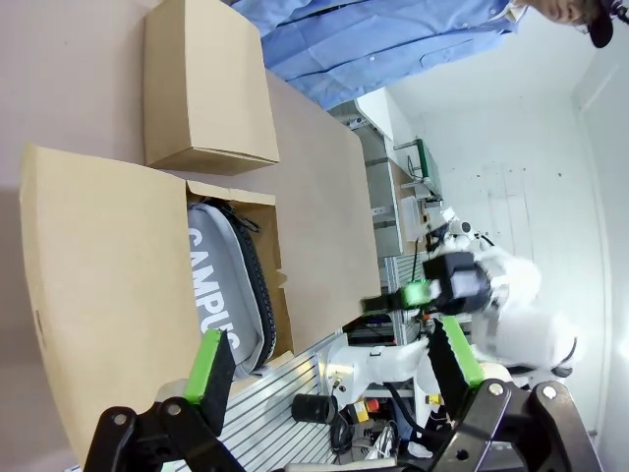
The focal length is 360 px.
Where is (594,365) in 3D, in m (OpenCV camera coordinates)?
(3.276, 1.451, 3.071)

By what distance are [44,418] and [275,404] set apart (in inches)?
25.15

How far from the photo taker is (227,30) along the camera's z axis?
1.449 feet

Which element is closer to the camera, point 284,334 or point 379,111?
point 284,334

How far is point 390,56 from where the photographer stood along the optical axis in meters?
0.76

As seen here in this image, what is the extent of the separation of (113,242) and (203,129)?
197 mm

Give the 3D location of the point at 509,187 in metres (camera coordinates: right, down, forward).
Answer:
(2.172, -0.601, 3.536)

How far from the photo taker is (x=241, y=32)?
472mm

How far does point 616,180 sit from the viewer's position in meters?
2.67

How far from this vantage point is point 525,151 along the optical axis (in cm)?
343.5

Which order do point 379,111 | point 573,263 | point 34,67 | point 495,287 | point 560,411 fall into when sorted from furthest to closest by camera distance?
point 573,263 > point 379,111 > point 495,287 > point 34,67 > point 560,411

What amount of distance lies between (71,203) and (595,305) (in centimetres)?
446.0

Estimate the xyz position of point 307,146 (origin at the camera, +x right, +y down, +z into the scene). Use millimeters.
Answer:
(-18, -230, 840)

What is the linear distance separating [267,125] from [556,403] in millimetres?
502

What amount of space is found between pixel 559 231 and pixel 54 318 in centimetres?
423.8

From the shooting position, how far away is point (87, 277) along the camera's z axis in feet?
0.70

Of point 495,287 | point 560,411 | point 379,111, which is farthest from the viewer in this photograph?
point 379,111

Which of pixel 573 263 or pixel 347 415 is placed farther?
pixel 573 263

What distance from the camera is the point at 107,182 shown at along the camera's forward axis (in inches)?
9.58

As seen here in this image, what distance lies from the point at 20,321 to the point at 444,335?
1.136ft

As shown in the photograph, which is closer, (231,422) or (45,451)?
(45,451)

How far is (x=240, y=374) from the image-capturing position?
1.269 feet

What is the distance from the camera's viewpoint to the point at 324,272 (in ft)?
2.73
